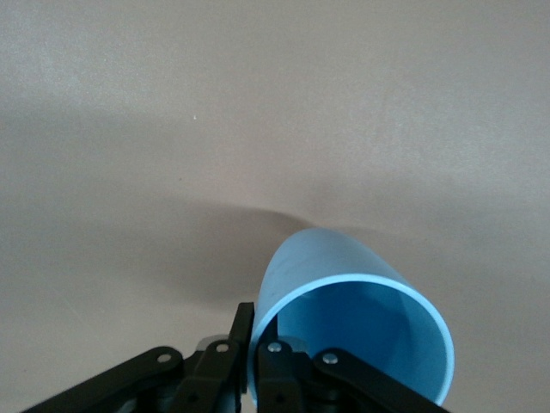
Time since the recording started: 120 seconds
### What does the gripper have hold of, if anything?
It appears to be gripping the wall of a light blue cup.

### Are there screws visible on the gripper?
Yes, a few round screw heads can be seen on its black parts.

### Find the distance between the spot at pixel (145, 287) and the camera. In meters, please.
0.239m

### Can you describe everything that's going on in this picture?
A black gripper reaches in from the bottom edge, with its fingers on the side of a light blue cup whose open end is partly facing the camera. Behind it is a plain, greyish-beige surface with soft shadows and little else on it.

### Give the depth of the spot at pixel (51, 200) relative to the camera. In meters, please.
0.223m

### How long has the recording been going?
120 seconds

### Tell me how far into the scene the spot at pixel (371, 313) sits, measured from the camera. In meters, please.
0.191m

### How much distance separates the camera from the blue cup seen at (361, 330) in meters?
0.187m

